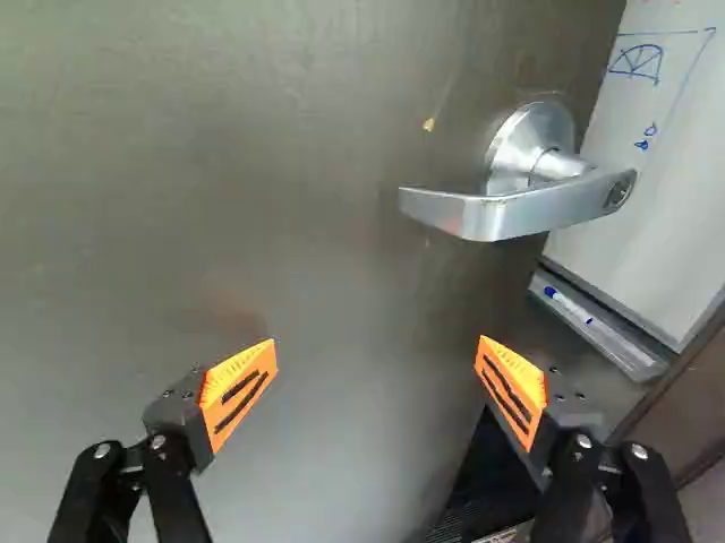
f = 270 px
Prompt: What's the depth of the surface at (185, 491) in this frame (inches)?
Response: ~3.5 in

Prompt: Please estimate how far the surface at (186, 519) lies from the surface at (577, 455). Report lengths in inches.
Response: ~5.3 in

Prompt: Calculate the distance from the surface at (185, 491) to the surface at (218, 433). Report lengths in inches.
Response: ~1.6 in

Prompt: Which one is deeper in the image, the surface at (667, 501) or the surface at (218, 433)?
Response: The surface at (218, 433)

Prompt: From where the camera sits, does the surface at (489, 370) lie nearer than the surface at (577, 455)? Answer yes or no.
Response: No

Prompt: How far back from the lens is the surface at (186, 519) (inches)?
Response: ~3.2 in

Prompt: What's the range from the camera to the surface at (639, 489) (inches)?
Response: ~3.4 in

